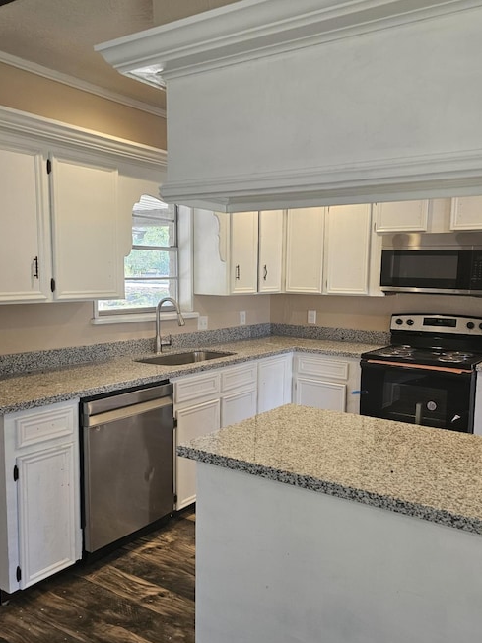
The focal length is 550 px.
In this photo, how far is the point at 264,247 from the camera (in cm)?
445

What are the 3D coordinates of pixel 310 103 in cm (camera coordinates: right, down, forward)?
(19, -60, 153)

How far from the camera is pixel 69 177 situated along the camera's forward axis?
2.98 m

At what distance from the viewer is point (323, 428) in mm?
2031

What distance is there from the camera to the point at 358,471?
1.60 m

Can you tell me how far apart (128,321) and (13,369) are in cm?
87

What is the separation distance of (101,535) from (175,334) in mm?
1625

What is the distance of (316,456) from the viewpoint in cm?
173

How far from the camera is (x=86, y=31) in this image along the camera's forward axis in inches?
104

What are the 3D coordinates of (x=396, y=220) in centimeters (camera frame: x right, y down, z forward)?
(111, -72, 394)

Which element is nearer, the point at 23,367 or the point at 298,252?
the point at 23,367

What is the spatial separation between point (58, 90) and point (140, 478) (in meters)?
2.28

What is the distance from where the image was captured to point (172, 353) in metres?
3.96

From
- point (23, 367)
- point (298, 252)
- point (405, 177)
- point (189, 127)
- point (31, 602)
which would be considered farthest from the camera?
point (298, 252)

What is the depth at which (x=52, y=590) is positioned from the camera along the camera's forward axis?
2.67 m

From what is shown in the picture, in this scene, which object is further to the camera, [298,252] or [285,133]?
[298,252]

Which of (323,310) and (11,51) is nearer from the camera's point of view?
(11,51)

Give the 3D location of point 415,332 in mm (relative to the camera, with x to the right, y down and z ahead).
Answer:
(1343, 88, 4205)

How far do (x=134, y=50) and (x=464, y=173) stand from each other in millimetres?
1048

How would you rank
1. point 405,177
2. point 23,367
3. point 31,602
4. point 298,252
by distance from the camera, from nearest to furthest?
1. point 405,177
2. point 31,602
3. point 23,367
4. point 298,252

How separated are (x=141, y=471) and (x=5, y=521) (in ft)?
2.59

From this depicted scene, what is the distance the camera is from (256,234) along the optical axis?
4.36 m

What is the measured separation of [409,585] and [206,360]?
248cm
